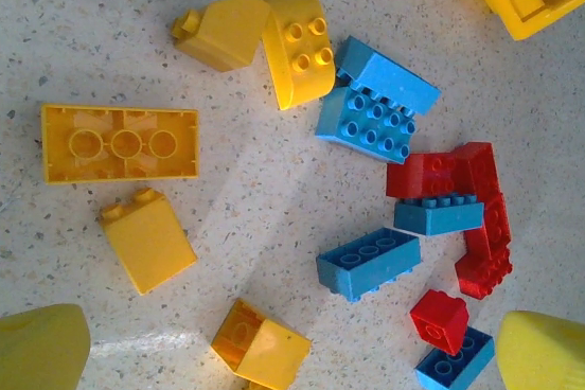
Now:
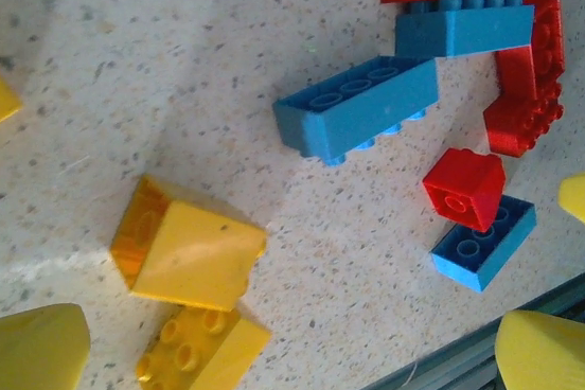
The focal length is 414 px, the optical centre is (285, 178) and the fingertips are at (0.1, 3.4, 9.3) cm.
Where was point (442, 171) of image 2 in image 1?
[423, 306]
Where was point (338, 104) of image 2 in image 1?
[359, 265]
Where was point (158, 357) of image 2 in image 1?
out of view
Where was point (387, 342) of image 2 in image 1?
out of view
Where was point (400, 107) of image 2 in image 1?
[396, 267]
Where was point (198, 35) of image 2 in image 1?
[281, 217]
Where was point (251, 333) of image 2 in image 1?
out of view
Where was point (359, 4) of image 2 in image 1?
[373, 197]
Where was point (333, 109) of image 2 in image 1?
[356, 268]
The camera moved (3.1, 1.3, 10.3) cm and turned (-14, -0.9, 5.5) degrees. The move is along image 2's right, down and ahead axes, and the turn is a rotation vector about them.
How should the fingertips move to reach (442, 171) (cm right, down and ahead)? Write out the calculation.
Match in image 1: (423, 306)
Lens distortion: small, but the point shifts too little to triangulate reliably
Depth ≈ 23.3 cm
Right of the camera = (x - centre x) * depth / focal length = (442 - 285) * 23.3 / 414 = 8.8 cm
Down from the camera = (y - centre y) * depth / focal length = (171 - 178) * 23.3 / 414 = -0.4 cm
Offset = (right, down, depth) - fingertips = (8.8, -0.4, 23.3) - (0.1, 3.4, 9.3) = (8.7, -3.8, 14.0) cm
Would closing now pinch that exact spot? no
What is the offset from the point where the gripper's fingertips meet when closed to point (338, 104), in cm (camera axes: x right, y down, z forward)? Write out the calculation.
Match in image 1: (359, 265)
Lens distortion: small
Without the rotation = (359, 265) rotated by (14, 0.9, -5.5) degrees = (367, 155)
Disparity in y = 155 - 104 = 51 px
Pixels from centre = 155 - 178 = -23 px
Depth = (focal length * move down - pixels from centre * move ahead) / disparity = (414 * 1.3 - (-23) * 10.3) / 51 = (538.2 - (-236.9)) / 51 = 775.1 / 51 = 15.2 cm
Right of the camera = (x - centre x) * depth / focal length = (338 - 285) * 15.2 / 414 = 1.9 cm
Down from the camera = (y - centre y) * depth / focal length = (104 - 178) * 15.2 / 414 = -2.7 cm
Offset = (right, down, depth) - fingertips = (1.9, -2.7, 15.2) - (0.1, 3.4, 9.3) = (1.8, -6.1, 5.9) cm
Would closing now pinch that exact spot? no
